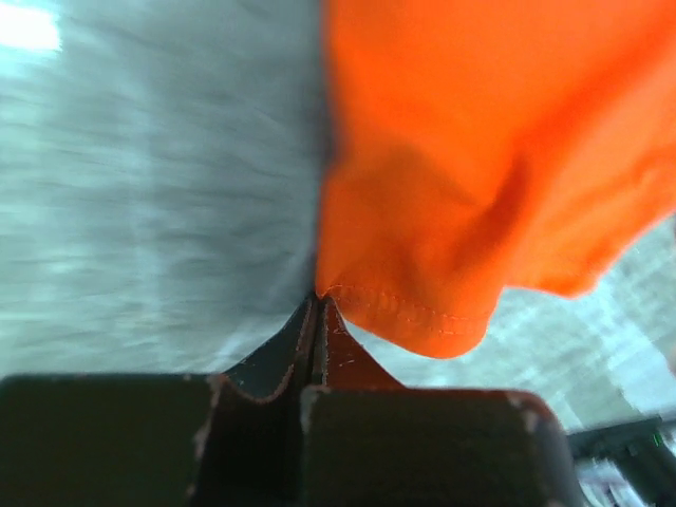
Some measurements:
farther from camera: the spot at pixel (86, 70) or the spot at pixel (134, 305)?
1: the spot at pixel (86, 70) 2: the spot at pixel (134, 305)
2: the spot at pixel (134, 305)
Could you tell me how far apart the spot at pixel (86, 70) and the spot at pixel (58, 185) really are?
1: 1.4 cm 2: 2.9 cm 3: 0.7 cm
2: 2.9 cm
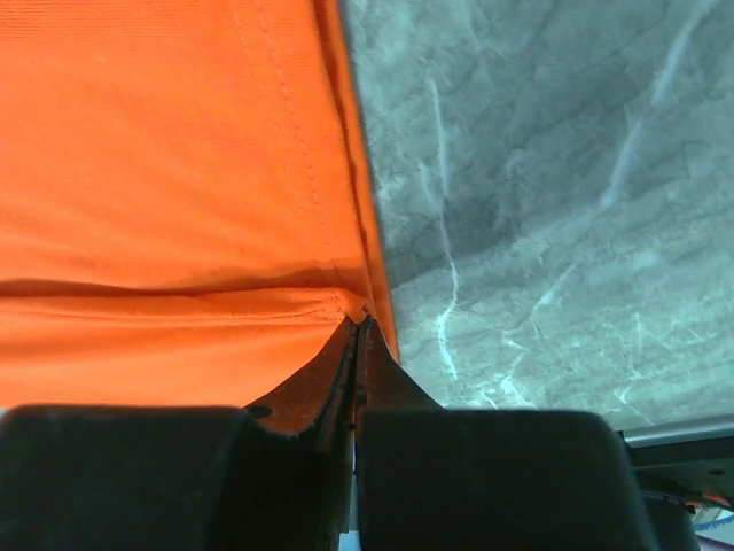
farther from camera: the spot at pixel (710, 88) or the spot at pixel (508, 346)?
1: the spot at pixel (710, 88) 2: the spot at pixel (508, 346)
2: the spot at pixel (508, 346)
Could you tell me how far apart the spot at pixel (463, 124) and the spot at pixel (91, 167) really are?
1: 6.0 cm 2: 10.3 cm
2: 10.3 cm
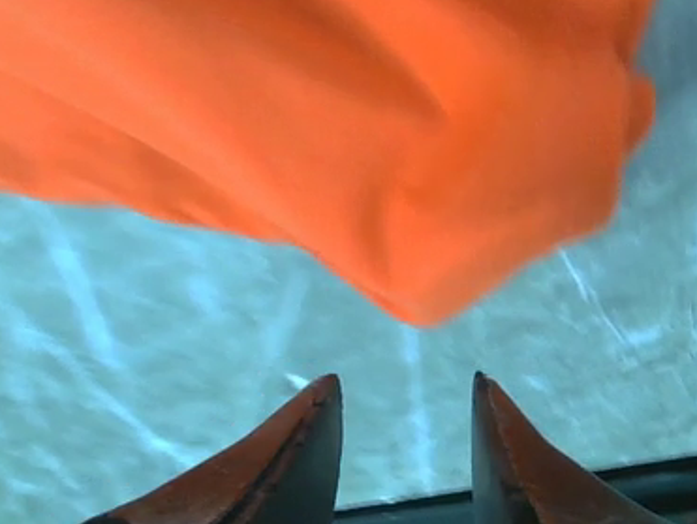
farther from camera: the spot at pixel (108, 487) or the spot at pixel (692, 51)?
1: the spot at pixel (108, 487) 2: the spot at pixel (692, 51)
1: the spot at pixel (108, 487)
Could you tell me how far apart the spot at pixel (108, 487) and the spot at pixel (692, 51) really are?
1: 19.9 cm 2: 32.0 cm 3: 51.7 cm
2: 32.0 cm
